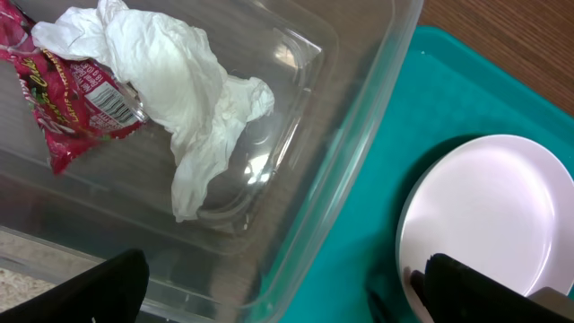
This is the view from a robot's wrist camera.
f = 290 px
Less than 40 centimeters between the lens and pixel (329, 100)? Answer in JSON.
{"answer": true}
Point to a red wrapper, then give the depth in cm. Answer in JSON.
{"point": [73, 108], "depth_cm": 16}
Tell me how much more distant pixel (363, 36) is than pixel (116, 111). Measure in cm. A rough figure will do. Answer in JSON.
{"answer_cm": 5}
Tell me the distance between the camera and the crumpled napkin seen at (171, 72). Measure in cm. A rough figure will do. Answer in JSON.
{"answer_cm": 16}
